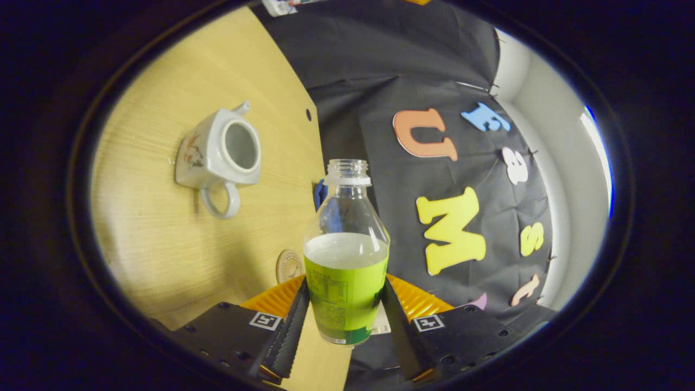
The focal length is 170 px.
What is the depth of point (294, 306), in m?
0.083
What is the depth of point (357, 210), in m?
0.106
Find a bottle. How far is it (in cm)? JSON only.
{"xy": [346, 237], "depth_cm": 9.9}
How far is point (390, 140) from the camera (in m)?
0.663
